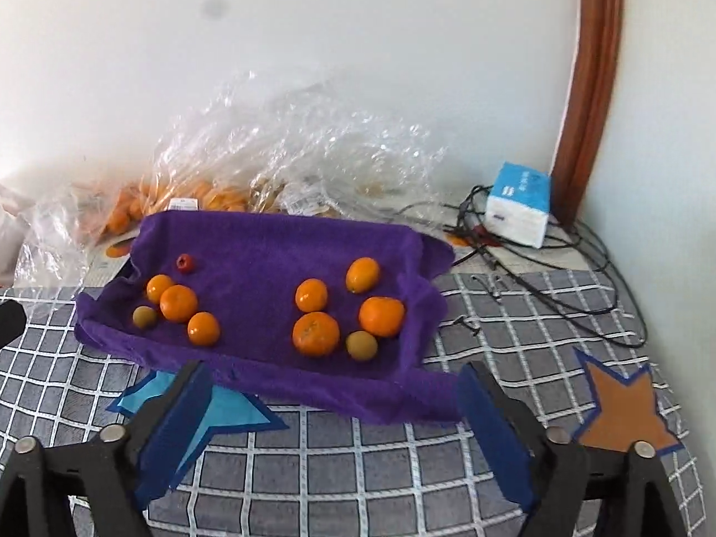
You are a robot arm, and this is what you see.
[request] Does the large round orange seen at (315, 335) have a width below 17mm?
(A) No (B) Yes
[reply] (A)
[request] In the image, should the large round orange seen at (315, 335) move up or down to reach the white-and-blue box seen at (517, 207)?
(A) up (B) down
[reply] (A)
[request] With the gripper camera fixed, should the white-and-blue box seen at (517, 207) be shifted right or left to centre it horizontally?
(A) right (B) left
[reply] (B)
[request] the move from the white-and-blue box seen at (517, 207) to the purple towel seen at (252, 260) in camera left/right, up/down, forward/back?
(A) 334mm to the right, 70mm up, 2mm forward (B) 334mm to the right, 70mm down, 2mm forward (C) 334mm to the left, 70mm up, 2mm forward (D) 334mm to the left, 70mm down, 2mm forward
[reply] (D)
